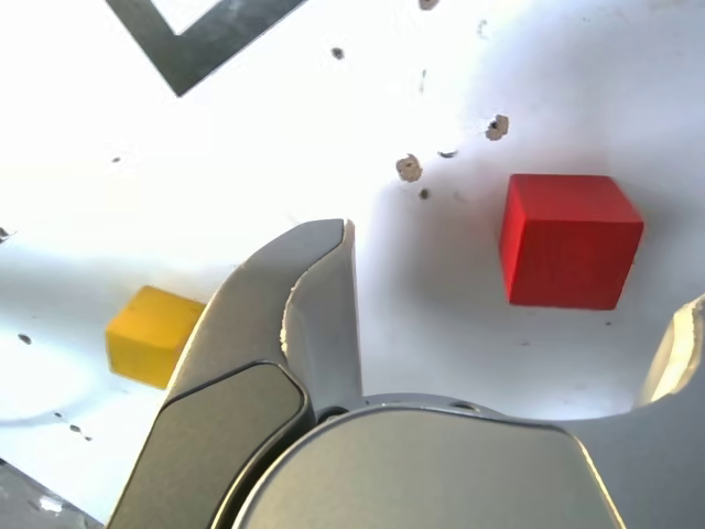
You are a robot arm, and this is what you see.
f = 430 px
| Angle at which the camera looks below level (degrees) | 53 |
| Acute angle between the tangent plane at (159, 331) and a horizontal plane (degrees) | 88 |
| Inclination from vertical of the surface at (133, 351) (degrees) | 87 |
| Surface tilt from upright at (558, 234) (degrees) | 90 |
